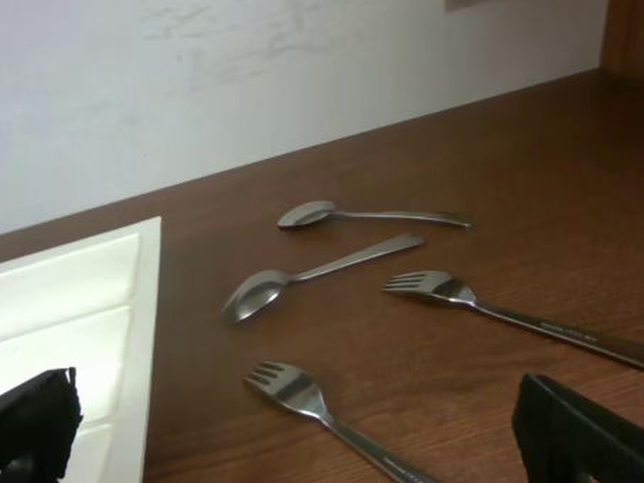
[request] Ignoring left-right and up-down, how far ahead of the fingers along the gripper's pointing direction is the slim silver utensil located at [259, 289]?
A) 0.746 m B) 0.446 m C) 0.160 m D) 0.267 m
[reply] D
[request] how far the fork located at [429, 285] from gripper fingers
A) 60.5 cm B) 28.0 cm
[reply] B
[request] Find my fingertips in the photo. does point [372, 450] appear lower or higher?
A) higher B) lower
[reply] B
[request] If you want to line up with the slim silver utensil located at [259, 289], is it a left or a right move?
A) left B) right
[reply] A
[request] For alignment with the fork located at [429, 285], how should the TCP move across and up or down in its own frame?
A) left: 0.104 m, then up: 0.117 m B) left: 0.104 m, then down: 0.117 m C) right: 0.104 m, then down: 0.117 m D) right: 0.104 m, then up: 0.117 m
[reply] C
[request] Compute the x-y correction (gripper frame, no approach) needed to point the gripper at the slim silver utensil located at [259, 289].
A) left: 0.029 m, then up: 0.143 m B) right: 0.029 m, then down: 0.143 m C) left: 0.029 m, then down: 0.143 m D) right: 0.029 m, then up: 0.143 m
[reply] C
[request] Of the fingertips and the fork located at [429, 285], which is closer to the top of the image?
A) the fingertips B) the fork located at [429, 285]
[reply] B
